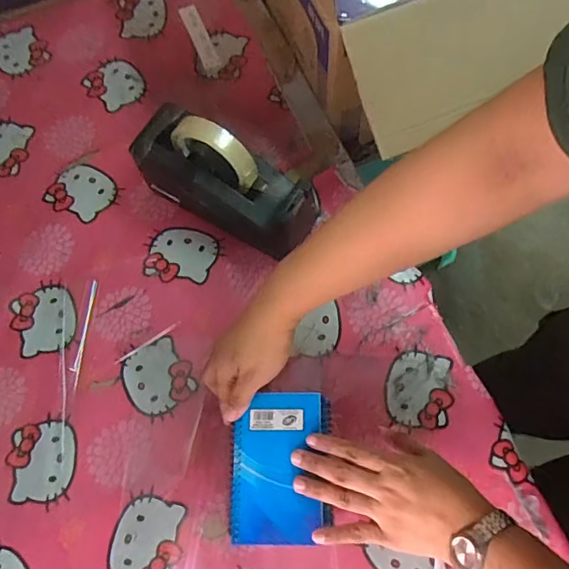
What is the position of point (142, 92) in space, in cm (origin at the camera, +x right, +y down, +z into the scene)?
(-19.1, -25.8, 65.0)

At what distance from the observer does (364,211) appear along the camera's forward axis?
365 millimetres

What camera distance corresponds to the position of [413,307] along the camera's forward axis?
0.554 metres

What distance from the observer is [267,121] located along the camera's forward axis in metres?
0.623

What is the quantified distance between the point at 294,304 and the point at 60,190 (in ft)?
1.212

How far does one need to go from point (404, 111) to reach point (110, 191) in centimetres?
36.4

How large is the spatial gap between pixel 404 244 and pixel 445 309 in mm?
1038

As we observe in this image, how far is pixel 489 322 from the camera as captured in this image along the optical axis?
132.4 cm

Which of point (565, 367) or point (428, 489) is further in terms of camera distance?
point (565, 367)

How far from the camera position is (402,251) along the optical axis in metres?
0.371

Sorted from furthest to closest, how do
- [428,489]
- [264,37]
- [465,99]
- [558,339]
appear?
[264,37]
[558,339]
[465,99]
[428,489]

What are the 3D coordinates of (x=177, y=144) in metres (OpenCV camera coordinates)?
(-0.117, -0.152, 0.527)

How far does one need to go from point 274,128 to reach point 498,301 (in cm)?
94.5

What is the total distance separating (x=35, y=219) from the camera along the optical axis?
1.936 feet

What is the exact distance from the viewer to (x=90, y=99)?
0.648 metres

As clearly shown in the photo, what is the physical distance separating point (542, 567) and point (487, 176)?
281 mm

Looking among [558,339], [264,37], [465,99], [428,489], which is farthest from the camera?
[264,37]

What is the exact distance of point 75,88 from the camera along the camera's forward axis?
25.86 inches

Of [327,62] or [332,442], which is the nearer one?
[332,442]

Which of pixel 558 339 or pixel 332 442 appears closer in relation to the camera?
pixel 332 442

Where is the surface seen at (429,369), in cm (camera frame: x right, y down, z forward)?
(15.9, 9.3, 53.1)

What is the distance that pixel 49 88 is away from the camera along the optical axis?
658 millimetres

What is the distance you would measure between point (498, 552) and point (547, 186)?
0.271m
